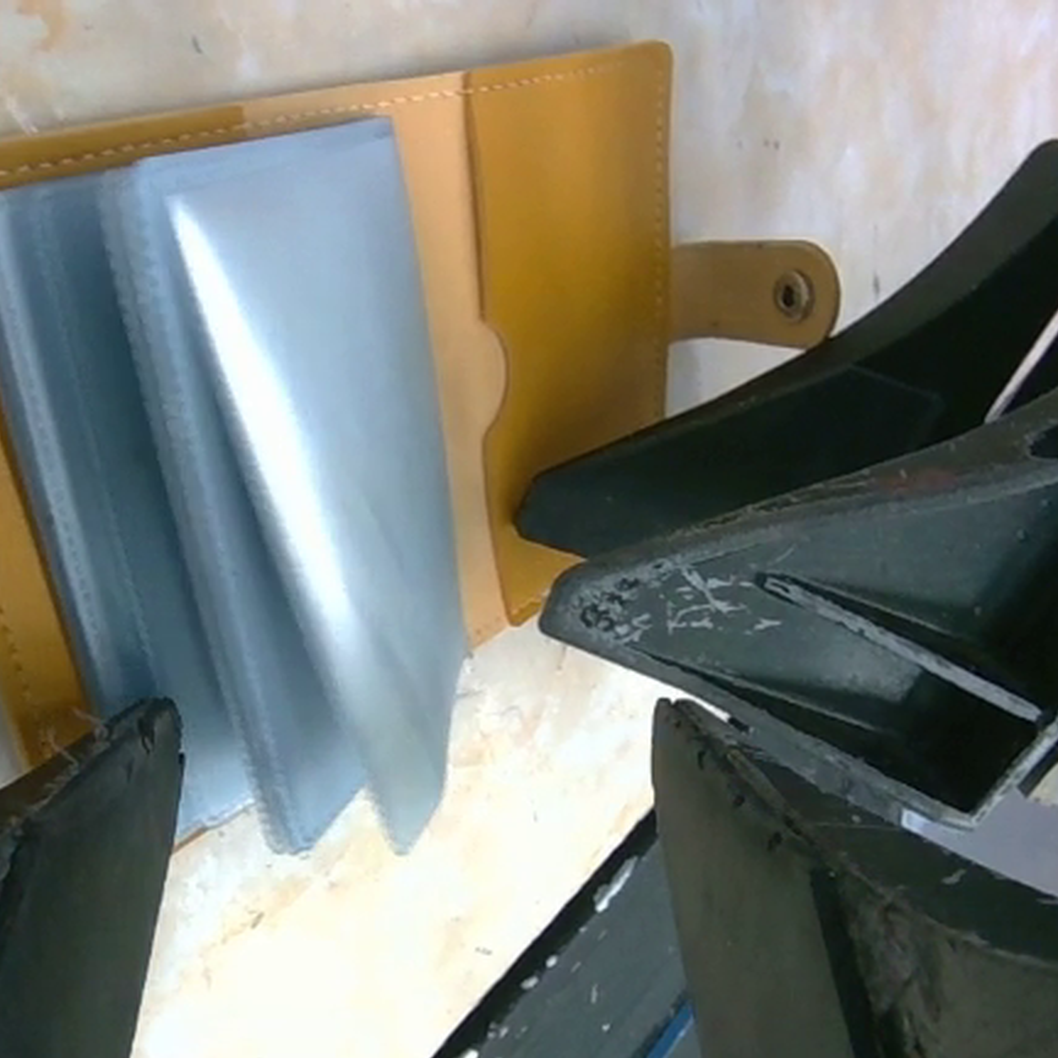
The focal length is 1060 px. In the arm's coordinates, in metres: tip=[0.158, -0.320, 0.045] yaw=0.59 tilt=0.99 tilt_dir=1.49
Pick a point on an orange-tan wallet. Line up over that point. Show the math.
Orange-tan wallet: pixel (564, 292)
Going straight down, the gripper lands at: (381, 716)
Offset right in the picture: about 0.065 m
Offset up in the picture: about 0.067 m
Picture right, in the arm's axes = (cos(yaw), sin(yaw)) = (cos(0.59), sin(0.59)) = (0.831, 0.556)
Picture up, in the arm's axes = (-sin(yaw), cos(yaw)) = (-0.556, 0.831)
Move = offset right * picture right + offset up * picture up = 0.065 * (0.831, 0.556) + 0.067 * (-0.556, 0.831) = (0.017, 0.092) m
Goal = tip + move = (0.158, -0.320) + (0.017, 0.092) = (0.175, -0.228) m
Distance to move = sqrt(0.017^2 + 0.092^2) = 0.094 m
Lined up before the move (within 0.02 m)? 0.094 >= 0.02, so no
